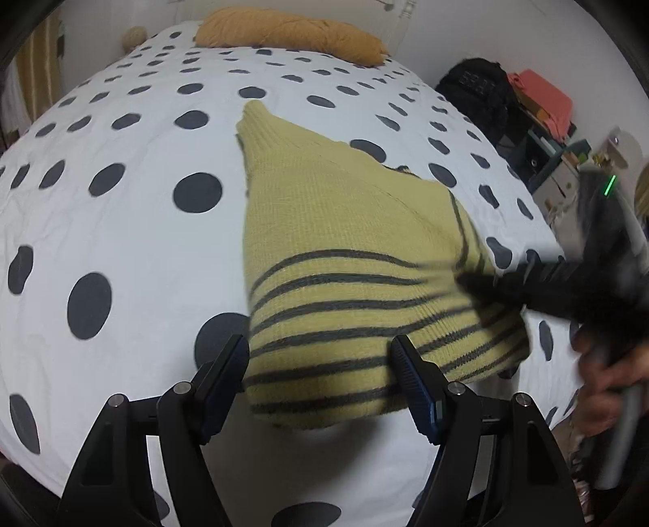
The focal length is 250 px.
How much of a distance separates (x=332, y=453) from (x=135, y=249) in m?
0.231

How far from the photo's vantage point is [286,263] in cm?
15.0

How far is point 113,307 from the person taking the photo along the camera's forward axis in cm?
14.8

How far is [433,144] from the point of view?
0.461 m

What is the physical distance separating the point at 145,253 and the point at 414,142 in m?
0.486

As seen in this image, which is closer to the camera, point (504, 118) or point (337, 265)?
point (337, 265)

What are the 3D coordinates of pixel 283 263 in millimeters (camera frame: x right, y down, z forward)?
(-22, -5, 152)

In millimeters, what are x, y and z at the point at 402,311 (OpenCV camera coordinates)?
(49, 23, 140)

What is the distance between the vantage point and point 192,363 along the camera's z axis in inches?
5.86

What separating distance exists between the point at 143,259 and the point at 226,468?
0.177m

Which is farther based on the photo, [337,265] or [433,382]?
[337,265]

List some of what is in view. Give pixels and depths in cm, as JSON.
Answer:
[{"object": "polka-dot bed", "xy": [121, 243], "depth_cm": 17.6}]

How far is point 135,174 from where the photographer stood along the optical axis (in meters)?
0.221

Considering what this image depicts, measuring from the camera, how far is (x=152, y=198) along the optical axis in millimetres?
208

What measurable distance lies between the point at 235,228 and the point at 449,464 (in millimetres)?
220

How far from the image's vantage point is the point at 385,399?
0.109 meters

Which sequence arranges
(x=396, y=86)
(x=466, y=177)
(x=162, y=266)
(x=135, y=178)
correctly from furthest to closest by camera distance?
(x=396, y=86), (x=466, y=177), (x=135, y=178), (x=162, y=266)

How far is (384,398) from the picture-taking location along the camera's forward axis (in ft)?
0.359
